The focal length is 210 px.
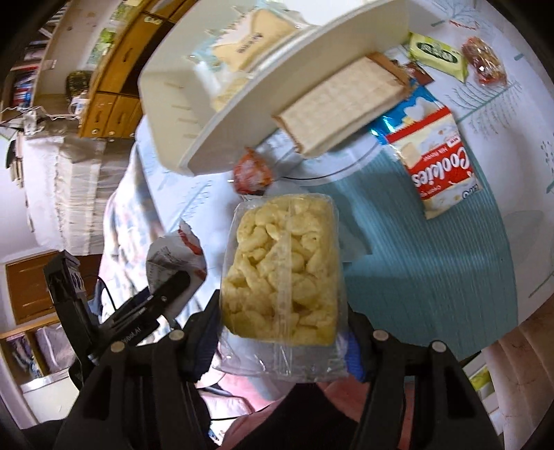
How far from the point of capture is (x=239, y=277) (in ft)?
0.35

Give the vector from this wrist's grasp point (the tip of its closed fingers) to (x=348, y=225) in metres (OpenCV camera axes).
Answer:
(0.071, -0.049, 0.078)

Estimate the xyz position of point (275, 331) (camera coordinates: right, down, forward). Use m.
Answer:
(-0.001, 0.043, 0.092)

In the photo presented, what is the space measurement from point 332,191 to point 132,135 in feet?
4.90

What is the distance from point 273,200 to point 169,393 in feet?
0.36

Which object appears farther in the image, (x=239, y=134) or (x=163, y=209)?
(x=163, y=209)

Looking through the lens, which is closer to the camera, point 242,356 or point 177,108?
point 242,356

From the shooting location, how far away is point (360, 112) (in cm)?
14.6

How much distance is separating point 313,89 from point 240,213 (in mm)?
124

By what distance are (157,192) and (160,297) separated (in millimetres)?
273

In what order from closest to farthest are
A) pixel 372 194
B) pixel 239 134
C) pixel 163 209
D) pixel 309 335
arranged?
pixel 309 335, pixel 239 134, pixel 372 194, pixel 163 209

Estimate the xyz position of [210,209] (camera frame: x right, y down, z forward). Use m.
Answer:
(-0.098, -0.042, 0.299)

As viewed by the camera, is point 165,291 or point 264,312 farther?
point 165,291

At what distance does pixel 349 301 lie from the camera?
220 mm

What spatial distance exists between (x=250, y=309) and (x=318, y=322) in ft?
0.11

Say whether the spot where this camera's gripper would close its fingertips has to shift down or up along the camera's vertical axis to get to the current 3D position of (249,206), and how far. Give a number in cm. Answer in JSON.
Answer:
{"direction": "up", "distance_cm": 5.6}

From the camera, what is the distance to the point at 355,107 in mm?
148

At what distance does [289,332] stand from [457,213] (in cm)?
18.5

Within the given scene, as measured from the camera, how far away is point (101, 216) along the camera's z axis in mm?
1395

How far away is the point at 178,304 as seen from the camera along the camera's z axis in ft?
0.64

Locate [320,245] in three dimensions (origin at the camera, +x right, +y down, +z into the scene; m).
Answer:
(0.020, 0.003, 0.101)

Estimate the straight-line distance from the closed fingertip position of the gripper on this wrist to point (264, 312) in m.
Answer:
0.03

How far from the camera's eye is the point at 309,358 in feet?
0.29

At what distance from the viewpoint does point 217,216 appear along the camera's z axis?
0.966 feet

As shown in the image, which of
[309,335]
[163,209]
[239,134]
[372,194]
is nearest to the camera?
[309,335]

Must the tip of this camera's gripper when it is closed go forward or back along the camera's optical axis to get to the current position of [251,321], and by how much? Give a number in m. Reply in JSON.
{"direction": "back", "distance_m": 0.032}

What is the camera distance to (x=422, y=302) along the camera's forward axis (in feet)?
0.58
